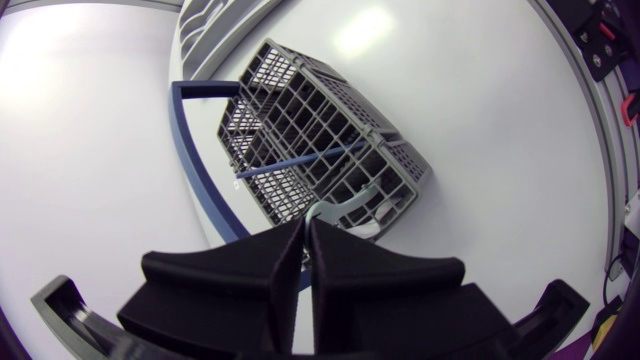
is the blue-handled utensil at pixel (301, 161) nearer to camera compared to the spot at (183, 182)
(yes/no) yes
Depth difference? the spot at (153, 102) vs. the spot at (418, 173). around 48 centimetres
What's the as-the-crow-flies distance from the spot at (482, 65) to the spot at (139, 180)? around 81 centimetres
Is the distance from the camera to the spot at (482, 65) smaller than the distance from the camera to the spot at (191, 17)? (yes/no) yes
Distance of the spot at (418, 173) relative to the blue-handled utensil at pixel (301, 161)? around 11 centimetres
